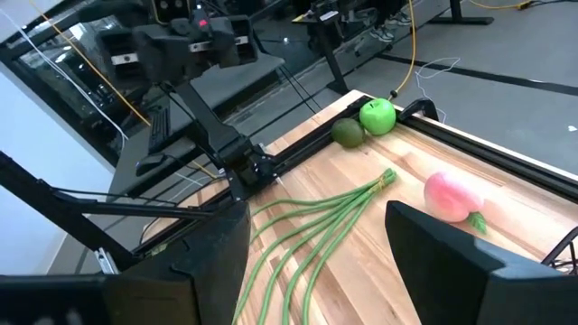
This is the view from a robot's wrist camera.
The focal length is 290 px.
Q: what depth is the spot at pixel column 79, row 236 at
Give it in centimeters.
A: 62.0 centimeters
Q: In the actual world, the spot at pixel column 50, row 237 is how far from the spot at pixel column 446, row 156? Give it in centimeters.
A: 348.6 centimeters
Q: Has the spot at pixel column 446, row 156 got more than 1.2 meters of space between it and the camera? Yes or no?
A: no
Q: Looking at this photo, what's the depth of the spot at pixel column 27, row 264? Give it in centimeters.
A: 246.5 centimeters
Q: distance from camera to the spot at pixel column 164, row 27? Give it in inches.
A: 14.0 inches
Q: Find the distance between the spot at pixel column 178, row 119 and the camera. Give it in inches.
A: 43.2 inches
